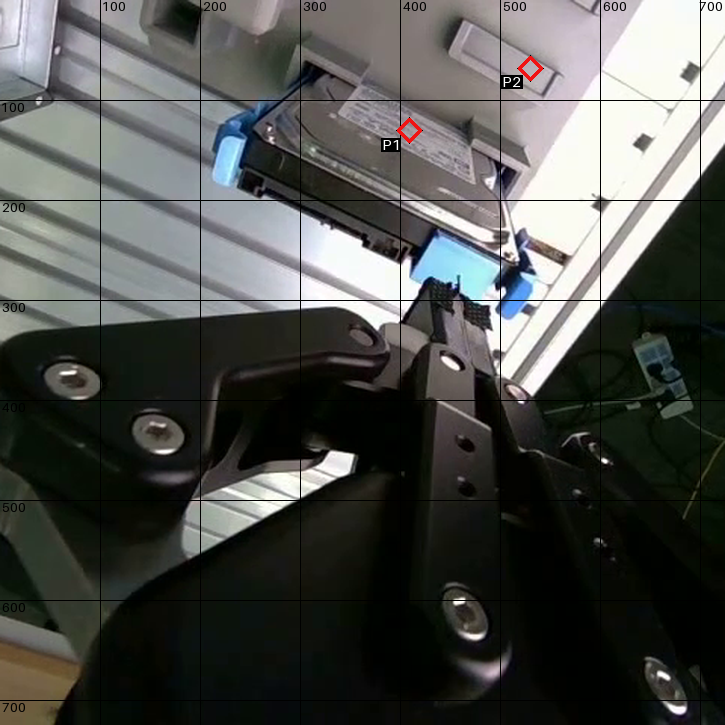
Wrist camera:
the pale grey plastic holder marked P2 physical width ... 0.7 inches.
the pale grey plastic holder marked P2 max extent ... 2.2 inches.
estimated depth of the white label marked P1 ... 10.4 inches.
